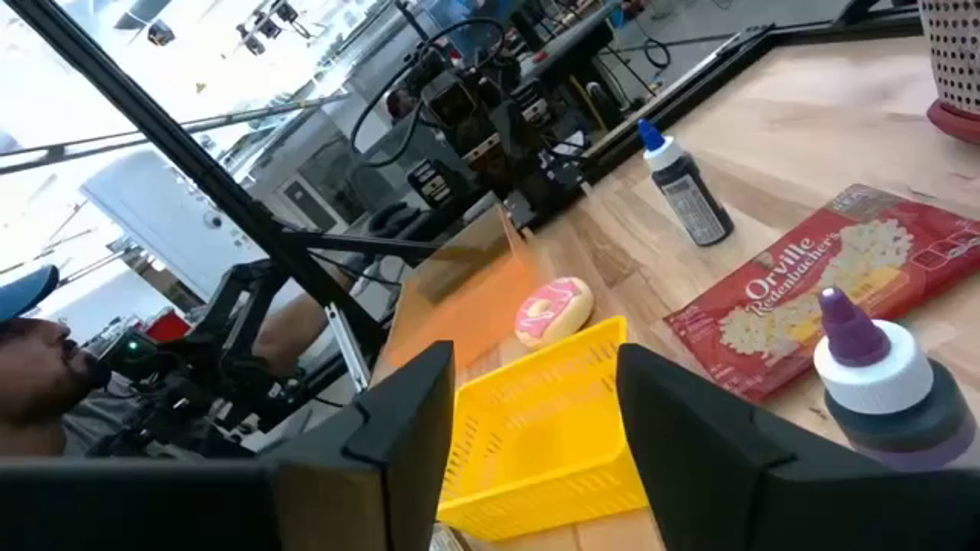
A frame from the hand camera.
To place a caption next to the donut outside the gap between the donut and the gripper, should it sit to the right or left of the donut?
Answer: Right.
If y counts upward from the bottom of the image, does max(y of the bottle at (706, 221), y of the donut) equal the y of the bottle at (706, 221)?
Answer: Yes.
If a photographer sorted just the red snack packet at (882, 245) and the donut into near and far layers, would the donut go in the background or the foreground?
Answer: The background.
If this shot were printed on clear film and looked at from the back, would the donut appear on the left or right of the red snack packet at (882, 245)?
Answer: Right.
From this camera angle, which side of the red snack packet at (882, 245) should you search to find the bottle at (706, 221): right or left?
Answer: Left.
